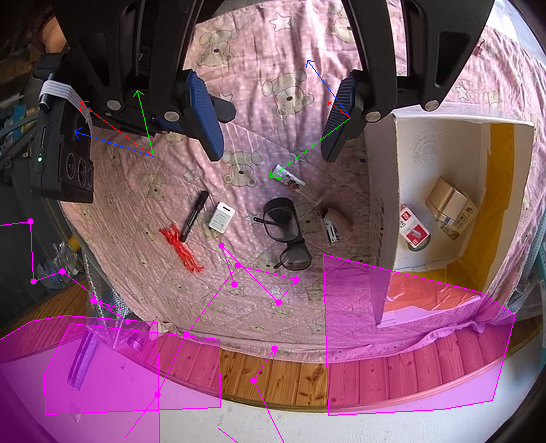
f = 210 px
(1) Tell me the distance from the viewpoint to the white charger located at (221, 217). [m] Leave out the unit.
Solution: 0.334
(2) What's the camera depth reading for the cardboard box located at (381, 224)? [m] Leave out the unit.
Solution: 0.228
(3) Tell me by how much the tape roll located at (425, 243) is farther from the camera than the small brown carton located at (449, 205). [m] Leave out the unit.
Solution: 0.079
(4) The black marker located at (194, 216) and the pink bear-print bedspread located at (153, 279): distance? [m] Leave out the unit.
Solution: 0.337
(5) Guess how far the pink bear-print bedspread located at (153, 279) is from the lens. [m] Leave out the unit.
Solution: 0.526
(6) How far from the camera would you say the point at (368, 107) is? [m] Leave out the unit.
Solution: 0.071
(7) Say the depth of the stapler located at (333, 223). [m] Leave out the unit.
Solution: 0.302
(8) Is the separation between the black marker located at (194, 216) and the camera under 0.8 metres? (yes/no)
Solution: Yes.
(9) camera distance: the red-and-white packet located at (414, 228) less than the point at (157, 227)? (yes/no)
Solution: Yes.
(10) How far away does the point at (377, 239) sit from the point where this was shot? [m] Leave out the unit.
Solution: 0.253
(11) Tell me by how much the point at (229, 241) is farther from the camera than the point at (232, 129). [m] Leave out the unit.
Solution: 0.105
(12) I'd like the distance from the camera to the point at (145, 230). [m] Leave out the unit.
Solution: 0.417
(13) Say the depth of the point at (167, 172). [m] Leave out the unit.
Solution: 0.329
